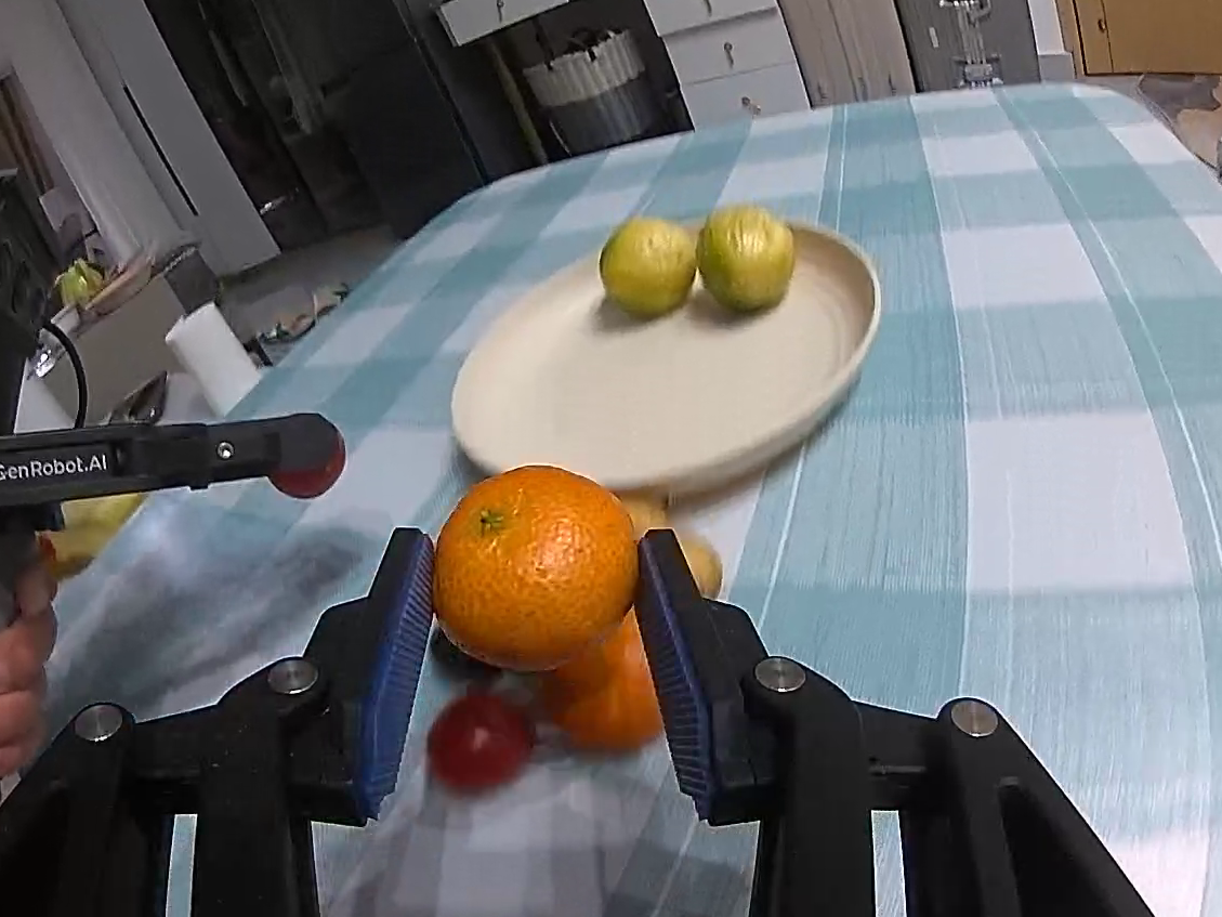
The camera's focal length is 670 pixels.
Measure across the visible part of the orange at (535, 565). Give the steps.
Actual size ≈ 3.9 cm
Opposite edges: (535, 466), (535, 670)
Size in the image = 670 − 466 = 204 px
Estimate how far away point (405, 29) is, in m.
1.818
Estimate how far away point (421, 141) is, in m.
2.094
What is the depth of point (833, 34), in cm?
135.3
